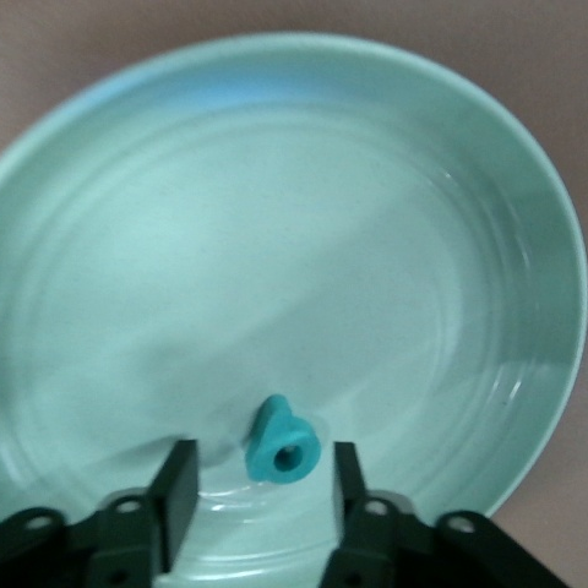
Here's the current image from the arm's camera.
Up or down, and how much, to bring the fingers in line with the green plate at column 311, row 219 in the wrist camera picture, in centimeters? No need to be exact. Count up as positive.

8

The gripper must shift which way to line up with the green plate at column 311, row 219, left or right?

right

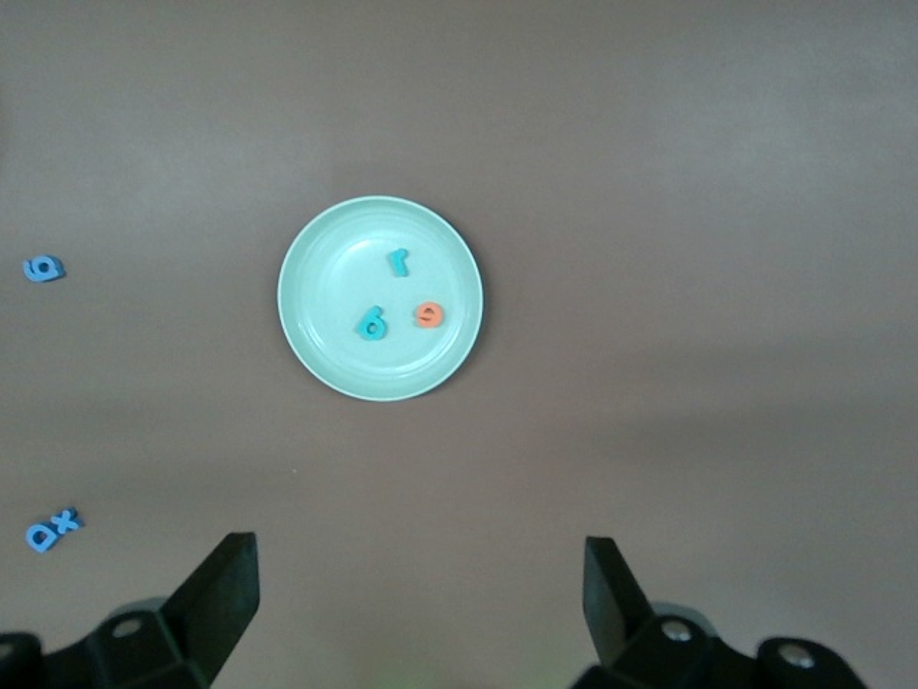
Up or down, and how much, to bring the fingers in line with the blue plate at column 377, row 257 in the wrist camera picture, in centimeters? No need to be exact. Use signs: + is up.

10

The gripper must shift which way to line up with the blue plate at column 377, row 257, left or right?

left

